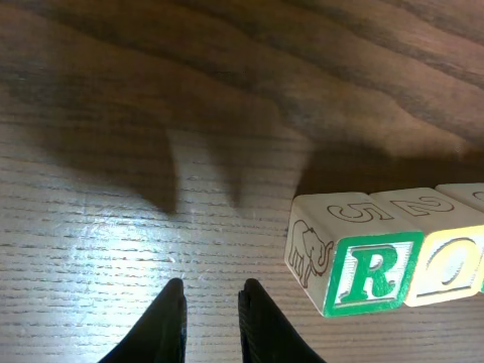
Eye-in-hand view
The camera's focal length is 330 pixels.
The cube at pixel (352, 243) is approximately 44 millimetres in width.
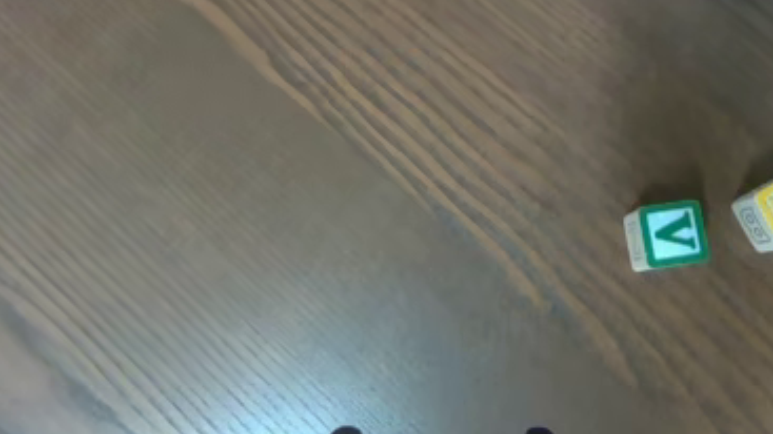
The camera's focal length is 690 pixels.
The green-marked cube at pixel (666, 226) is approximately 36 millimetres in width.
